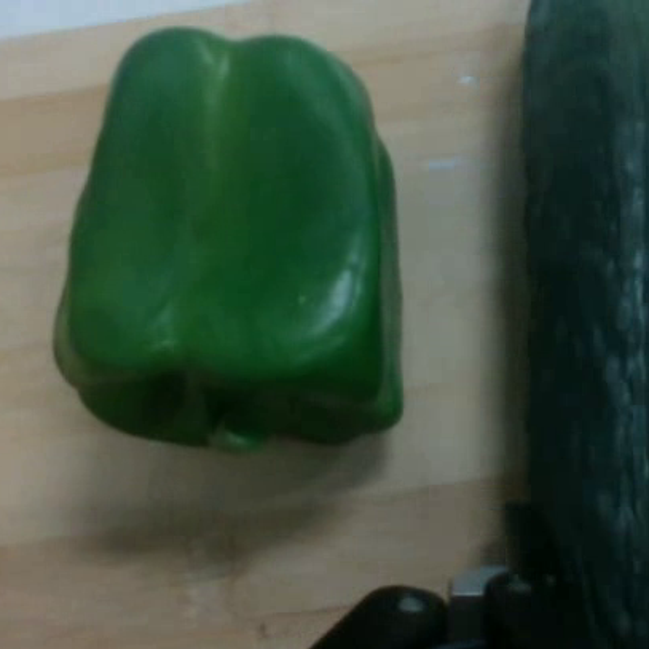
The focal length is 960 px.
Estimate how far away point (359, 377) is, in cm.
17.2
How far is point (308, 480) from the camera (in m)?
0.217
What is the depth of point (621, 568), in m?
0.149
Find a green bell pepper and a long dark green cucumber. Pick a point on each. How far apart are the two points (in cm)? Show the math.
Green bell pepper: at (233, 239), depth ≈ 17.0 cm
Long dark green cucumber: at (622, 351), depth ≈ 15.8 cm
Offset in the image plane ≈ 6.9 cm
Depth offset = 17.0 - 15.8 = 1.2 cm
Total distance = sqrt(offset in the image plane^2 + depth offset^2) = sqrt(6.9^2 + 1.2^2) = 7.0 cm
